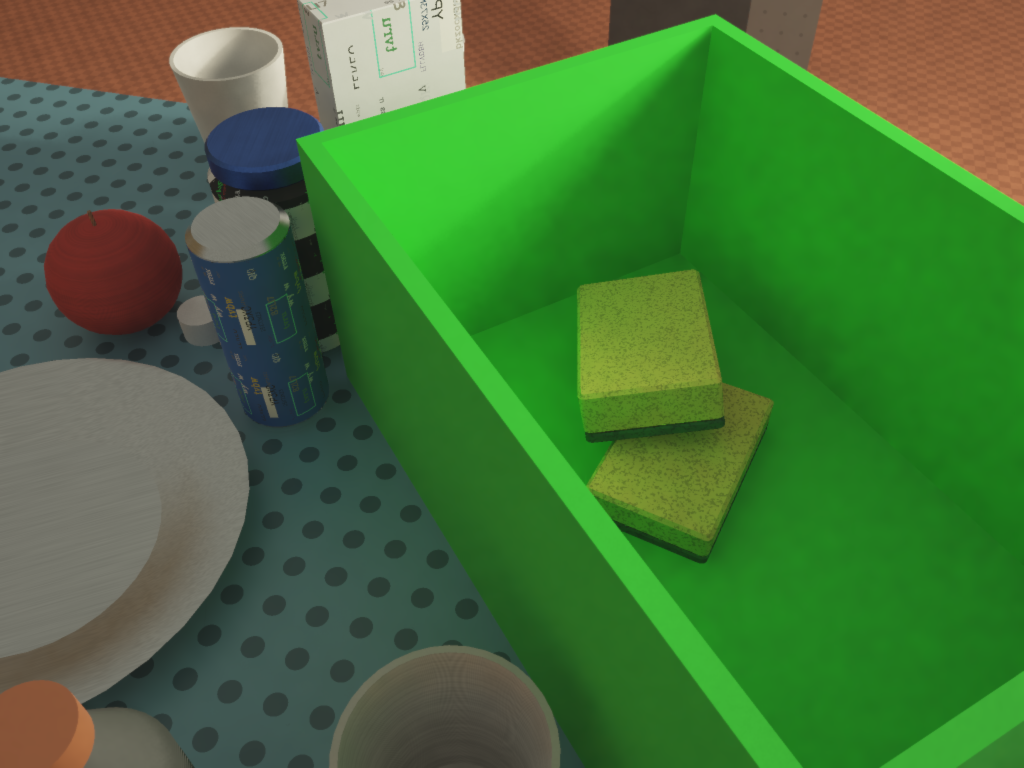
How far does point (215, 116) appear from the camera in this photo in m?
0.655

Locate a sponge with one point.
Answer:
[646,358]

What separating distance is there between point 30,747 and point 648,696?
18.3 cm

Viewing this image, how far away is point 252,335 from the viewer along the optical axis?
494mm

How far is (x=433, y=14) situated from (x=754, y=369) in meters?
0.292

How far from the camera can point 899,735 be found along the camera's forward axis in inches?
16.42

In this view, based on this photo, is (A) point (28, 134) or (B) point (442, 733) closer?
(B) point (442, 733)

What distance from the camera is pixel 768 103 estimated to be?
517mm

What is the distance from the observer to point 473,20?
273.1 centimetres

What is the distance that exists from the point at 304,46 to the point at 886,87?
159.9 cm

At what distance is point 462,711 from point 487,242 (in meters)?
0.279

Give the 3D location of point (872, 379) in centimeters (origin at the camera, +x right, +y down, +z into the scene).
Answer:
(20.5, -0.3, 52.5)

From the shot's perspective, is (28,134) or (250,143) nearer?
(250,143)

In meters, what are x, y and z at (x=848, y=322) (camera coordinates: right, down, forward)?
(0.191, -0.035, 0.525)

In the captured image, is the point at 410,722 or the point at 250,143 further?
the point at 250,143

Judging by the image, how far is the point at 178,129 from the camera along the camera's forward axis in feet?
2.583

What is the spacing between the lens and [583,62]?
0.507 meters

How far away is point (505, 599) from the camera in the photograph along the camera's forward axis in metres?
0.428
